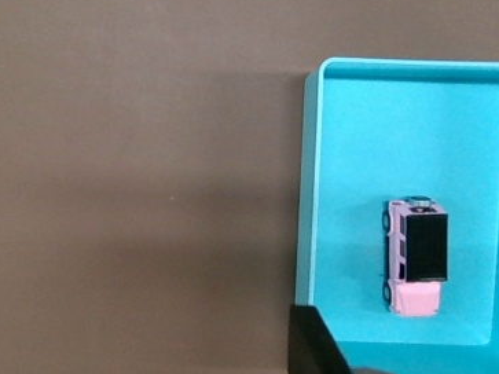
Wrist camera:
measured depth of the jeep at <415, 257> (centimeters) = 53.6
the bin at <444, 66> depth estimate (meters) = 0.473
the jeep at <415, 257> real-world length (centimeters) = 12.5
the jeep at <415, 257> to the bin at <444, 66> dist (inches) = 7.8
